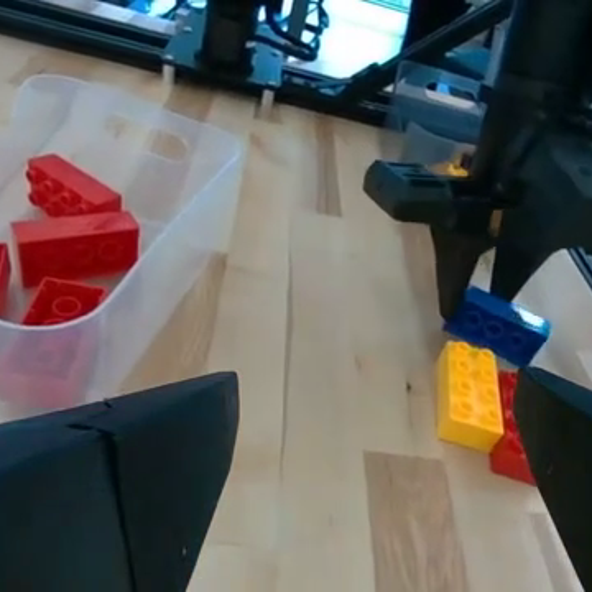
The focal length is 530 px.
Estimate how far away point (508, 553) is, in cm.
26.2
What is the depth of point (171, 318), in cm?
31.8
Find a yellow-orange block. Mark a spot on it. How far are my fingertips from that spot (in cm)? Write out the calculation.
Where the fingertips would meet: pixel (377, 394), depth ≈ 11.0 cm
Yellow-orange block: pixel (471, 411), depth ≈ 29.7 cm
Forward = object depth - fingertip depth = 29.7 - 11.0 = 18.7 cm
Right of the fingertips ≈ 7.0 cm
Down from the fingertips ≈ 4.3 cm
Total distance = sqrt(forward^2 + right^2 + down^2) = sqrt(18.7^2 + 7.0^2 + 4.3^2) = 20.4 cm
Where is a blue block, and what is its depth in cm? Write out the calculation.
Location: (492, 321)
Opposite edges: (460, 308), (540, 346)
Apparent size = sqrt((540 - 460)^2 + (346 - 308)^2) = 89 px
Actual size ≈ 6.0 cm
Distance = focal length * actual size / apparent size = 530 * 6.0 / 89 = 35.7 cm
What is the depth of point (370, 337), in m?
0.35
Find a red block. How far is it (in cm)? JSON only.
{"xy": [68, 194], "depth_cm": 32.9}
